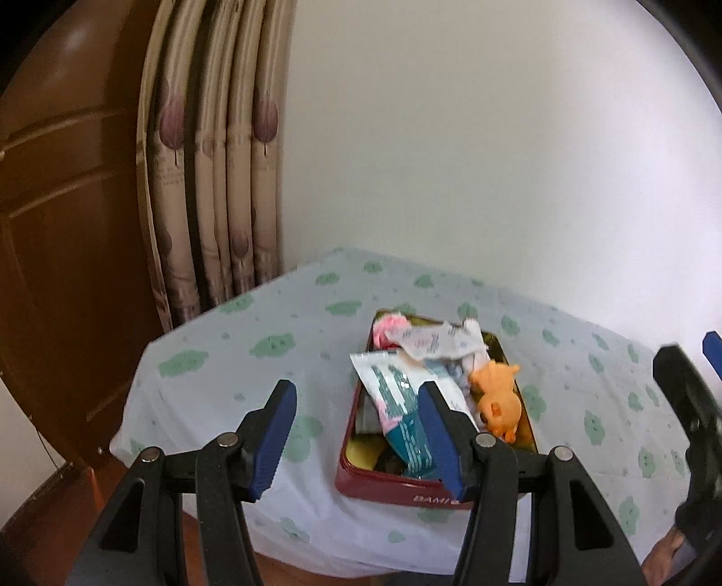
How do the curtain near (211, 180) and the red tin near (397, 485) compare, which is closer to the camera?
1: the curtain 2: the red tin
2
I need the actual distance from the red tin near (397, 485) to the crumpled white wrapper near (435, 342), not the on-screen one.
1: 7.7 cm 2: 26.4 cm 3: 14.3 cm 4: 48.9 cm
3
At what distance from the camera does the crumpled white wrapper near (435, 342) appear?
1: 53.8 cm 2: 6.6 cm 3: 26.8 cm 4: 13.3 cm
3
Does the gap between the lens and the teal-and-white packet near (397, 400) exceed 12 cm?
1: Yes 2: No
1
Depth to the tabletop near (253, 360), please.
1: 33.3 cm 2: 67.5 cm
1
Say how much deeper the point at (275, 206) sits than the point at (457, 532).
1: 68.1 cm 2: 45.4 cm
1
